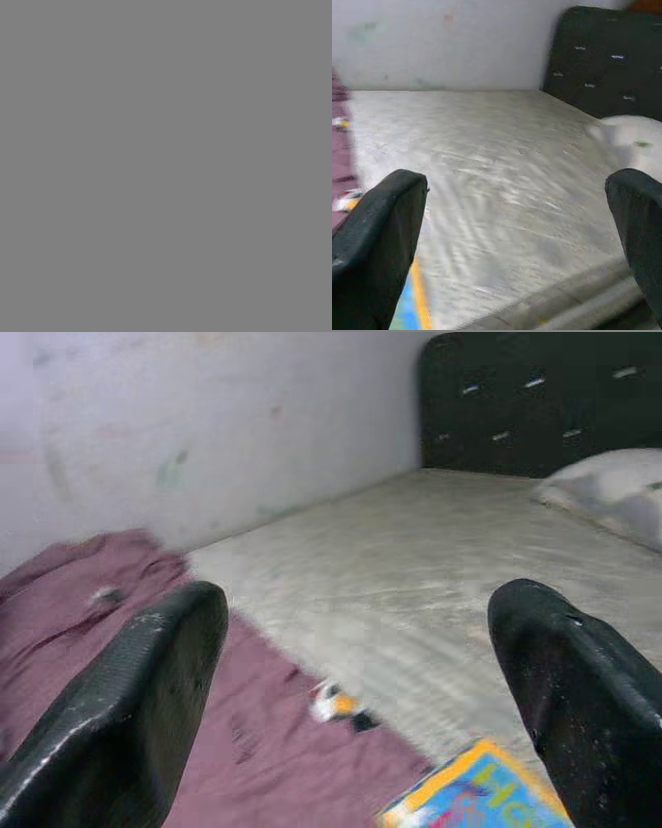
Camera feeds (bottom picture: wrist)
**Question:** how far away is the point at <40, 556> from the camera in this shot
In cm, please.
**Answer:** 106.2 centimeters

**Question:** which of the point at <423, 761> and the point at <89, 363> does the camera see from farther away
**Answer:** the point at <89, 363>

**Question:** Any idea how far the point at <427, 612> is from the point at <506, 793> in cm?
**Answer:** 40.5 centimeters

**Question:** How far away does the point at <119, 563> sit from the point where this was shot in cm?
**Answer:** 107.4 centimeters

